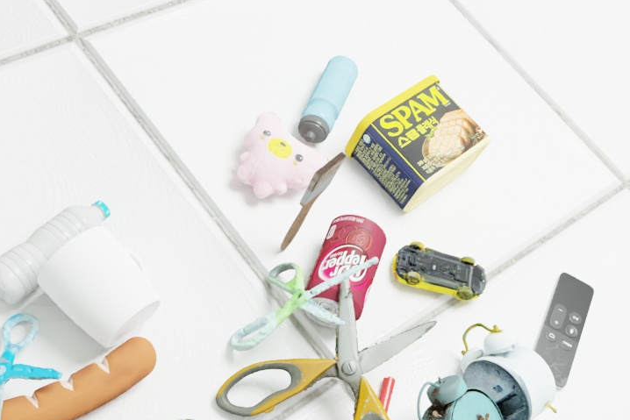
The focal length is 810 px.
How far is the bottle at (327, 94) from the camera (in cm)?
95.1
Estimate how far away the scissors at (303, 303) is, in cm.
77.2
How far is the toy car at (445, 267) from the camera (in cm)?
88.3
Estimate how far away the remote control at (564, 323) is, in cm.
90.4
